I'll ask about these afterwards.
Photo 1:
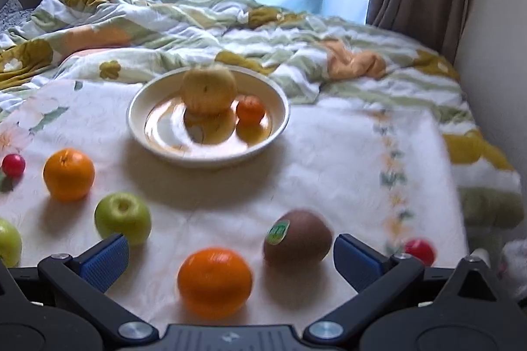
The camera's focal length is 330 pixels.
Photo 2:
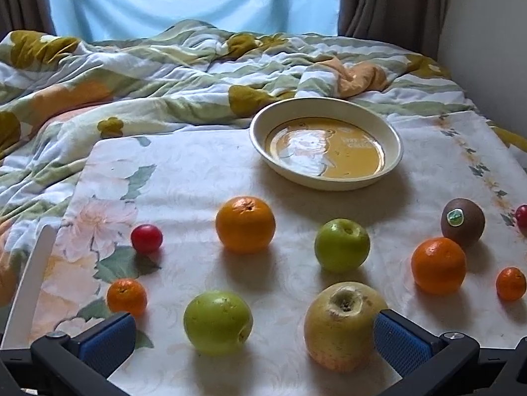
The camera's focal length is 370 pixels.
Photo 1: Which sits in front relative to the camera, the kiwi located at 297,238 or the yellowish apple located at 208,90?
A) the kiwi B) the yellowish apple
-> A) the kiwi
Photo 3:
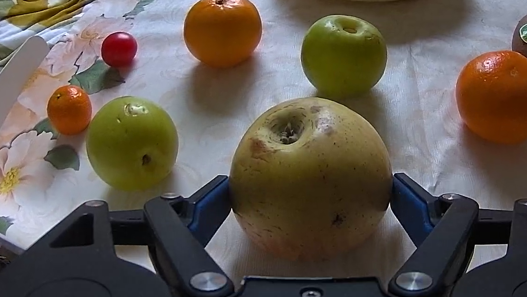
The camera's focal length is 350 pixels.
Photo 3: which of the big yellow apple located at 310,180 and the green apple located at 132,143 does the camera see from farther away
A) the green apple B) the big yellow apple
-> A) the green apple
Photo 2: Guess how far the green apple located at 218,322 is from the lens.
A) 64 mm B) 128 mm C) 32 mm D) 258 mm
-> D) 258 mm
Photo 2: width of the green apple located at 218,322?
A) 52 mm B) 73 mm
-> A) 52 mm
